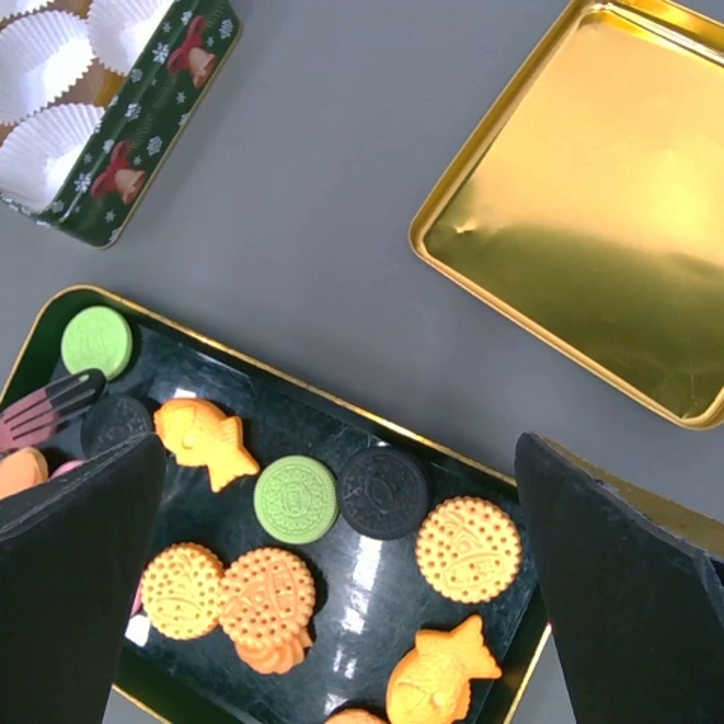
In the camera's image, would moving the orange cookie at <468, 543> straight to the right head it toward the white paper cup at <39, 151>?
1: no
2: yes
1
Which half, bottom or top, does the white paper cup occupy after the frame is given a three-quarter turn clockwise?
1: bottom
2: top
1
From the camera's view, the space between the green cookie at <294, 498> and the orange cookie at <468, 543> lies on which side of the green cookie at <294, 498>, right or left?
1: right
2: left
1
